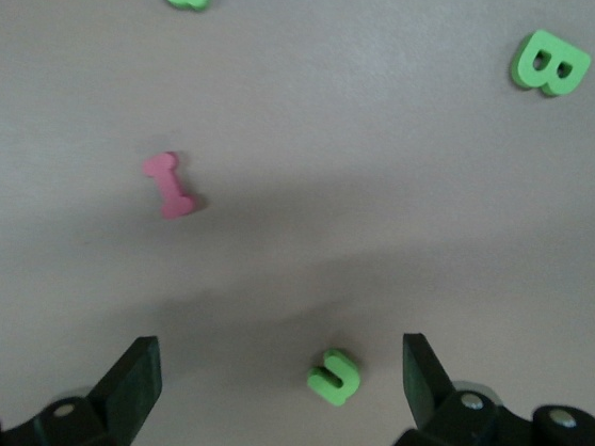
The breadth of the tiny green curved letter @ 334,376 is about 1.1 inches.
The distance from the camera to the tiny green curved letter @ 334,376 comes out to 9.0 inches.
